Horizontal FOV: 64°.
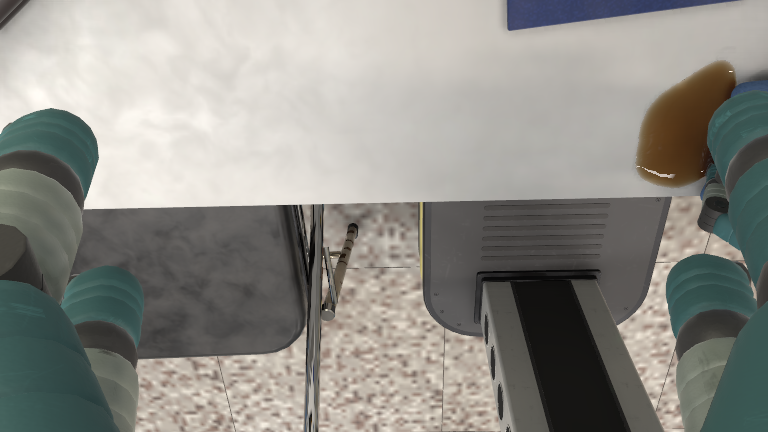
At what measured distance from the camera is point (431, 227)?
1106mm

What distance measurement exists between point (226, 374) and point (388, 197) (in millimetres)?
1348

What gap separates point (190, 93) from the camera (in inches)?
16.57

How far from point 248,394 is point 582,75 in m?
1.508

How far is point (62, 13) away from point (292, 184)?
0.186 m

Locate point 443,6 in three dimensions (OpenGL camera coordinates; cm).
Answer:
(3.8, 13.3, -38.8)

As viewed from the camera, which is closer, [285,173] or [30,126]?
[30,126]

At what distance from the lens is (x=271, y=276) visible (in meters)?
0.917

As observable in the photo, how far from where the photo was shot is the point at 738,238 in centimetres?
9.0

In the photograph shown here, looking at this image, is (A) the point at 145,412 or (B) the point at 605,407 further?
(A) the point at 145,412

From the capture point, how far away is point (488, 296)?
1.113m

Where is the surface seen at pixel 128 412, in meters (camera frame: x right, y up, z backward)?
(-0.045, -0.034, -0.107)

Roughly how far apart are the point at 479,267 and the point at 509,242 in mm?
76

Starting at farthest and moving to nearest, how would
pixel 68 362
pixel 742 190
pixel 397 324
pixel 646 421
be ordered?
pixel 397 324 → pixel 646 421 → pixel 742 190 → pixel 68 362

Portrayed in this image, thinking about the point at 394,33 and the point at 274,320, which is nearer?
the point at 394,33

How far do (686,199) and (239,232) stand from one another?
99.9cm

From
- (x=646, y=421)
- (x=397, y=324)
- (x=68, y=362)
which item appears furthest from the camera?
(x=397, y=324)

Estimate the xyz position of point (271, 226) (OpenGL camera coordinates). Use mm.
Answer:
(-159, -15, -869)

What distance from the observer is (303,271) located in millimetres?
978

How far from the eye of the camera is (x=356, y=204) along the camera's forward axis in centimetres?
136.9

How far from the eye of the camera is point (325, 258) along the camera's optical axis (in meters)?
0.932

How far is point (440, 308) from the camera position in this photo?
1208 millimetres

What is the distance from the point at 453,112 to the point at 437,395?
1.397 m
